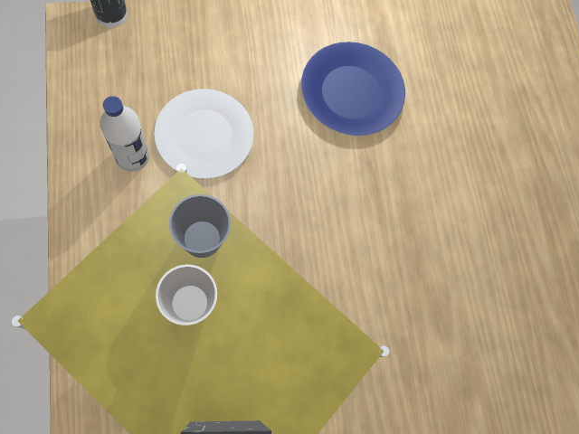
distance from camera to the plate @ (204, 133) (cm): 109.0
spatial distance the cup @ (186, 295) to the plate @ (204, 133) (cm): 41.4
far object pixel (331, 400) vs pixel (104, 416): pixel (104, 416)
